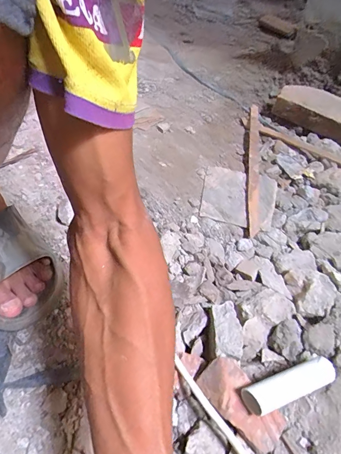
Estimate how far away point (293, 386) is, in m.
0.381
